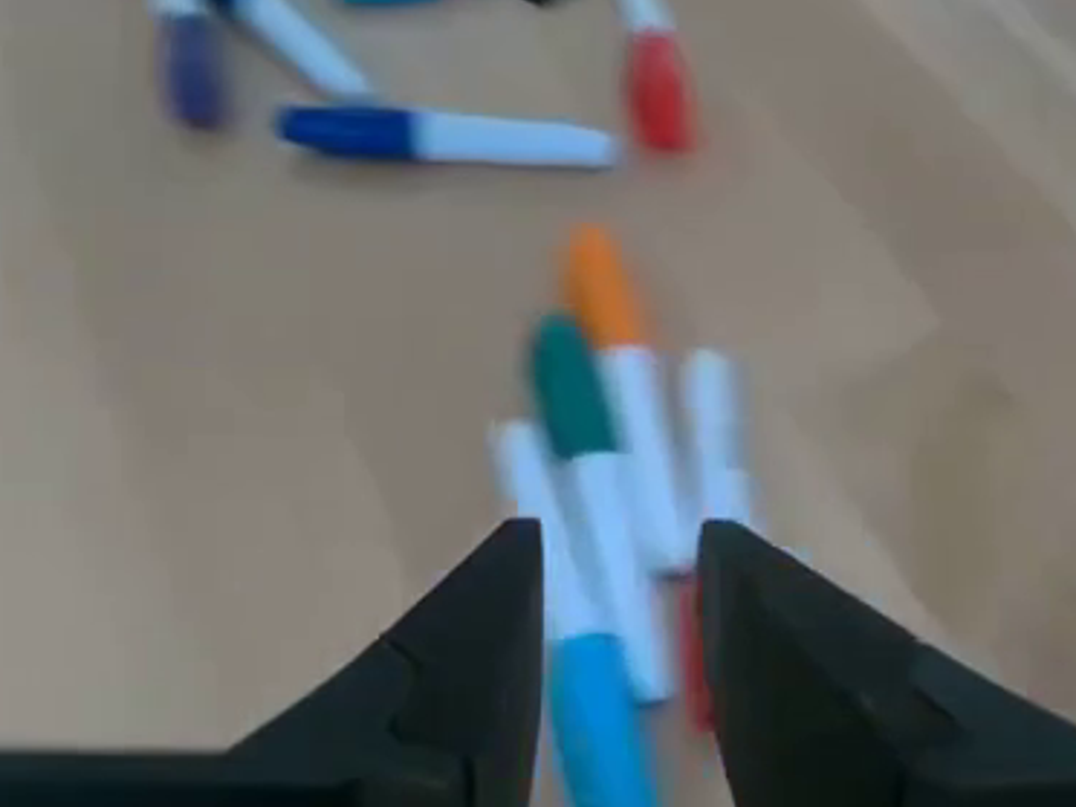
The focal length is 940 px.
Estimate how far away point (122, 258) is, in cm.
23.9
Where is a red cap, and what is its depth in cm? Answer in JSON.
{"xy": [652, 76], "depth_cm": 25.7}
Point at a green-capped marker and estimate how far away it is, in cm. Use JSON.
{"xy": [562, 371], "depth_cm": 21.1}
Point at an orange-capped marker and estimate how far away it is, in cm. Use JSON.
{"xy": [603, 299], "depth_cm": 22.0}
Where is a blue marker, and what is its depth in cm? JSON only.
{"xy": [415, 134], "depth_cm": 24.7}
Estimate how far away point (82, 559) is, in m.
0.20
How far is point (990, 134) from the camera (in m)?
0.26
